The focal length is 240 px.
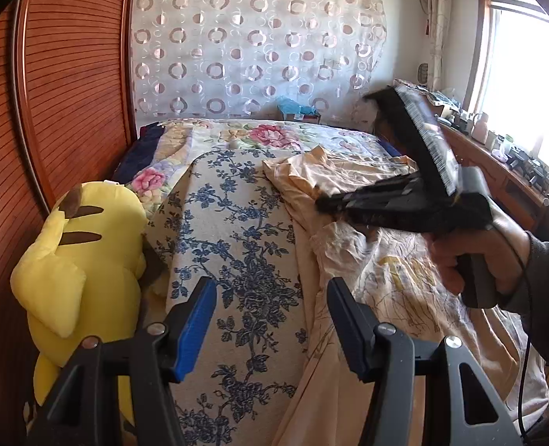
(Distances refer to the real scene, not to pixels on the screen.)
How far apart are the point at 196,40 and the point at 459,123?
86.16 inches

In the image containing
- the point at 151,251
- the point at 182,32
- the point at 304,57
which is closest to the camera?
the point at 151,251

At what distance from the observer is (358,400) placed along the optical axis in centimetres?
12.7

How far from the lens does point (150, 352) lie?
61 mm

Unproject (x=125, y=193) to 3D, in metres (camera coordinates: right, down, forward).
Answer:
(-0.306, -0.060, 0.422)

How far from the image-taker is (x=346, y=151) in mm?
1165

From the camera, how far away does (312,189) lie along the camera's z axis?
295 millimetres

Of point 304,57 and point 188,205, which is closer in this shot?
point 188,205

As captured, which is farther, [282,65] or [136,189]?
[282,65]

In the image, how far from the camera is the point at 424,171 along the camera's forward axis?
13.5 cm

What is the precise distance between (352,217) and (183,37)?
79.58 inches

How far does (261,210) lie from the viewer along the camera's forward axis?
291mm

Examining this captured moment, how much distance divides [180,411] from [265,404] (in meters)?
0.059

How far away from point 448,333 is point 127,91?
133.6cm

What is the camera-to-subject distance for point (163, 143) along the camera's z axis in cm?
90.0

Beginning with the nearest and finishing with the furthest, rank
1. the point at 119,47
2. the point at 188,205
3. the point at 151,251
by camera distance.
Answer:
the point at 188,205, the point at 151,251, the point at 119,47

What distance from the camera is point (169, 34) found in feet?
4.307

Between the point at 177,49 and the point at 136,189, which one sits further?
the point at 177,49

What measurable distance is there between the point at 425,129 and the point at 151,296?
18.87 inches

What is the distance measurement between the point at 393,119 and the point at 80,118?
87.8 centimetres

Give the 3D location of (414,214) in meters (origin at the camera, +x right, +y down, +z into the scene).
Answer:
(0.094, -0.006, 0.142)

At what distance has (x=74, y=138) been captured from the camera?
53.0cm

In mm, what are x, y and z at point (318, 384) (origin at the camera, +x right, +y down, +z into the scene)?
(31, 112, 137)
